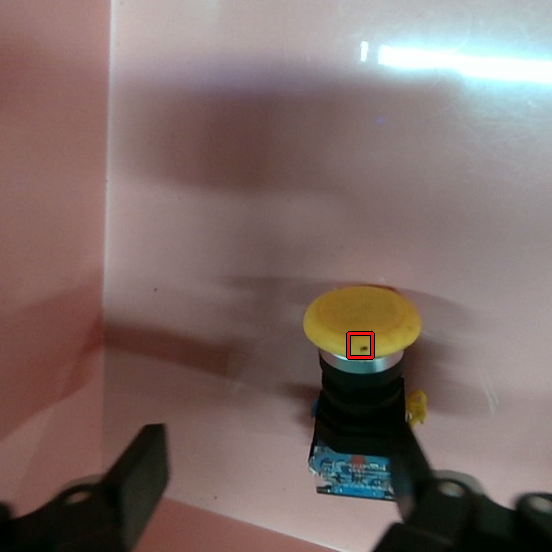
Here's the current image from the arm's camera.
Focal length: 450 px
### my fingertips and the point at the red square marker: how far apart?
The point at the red square marker lies roughly 5.4cm from the fingertips.

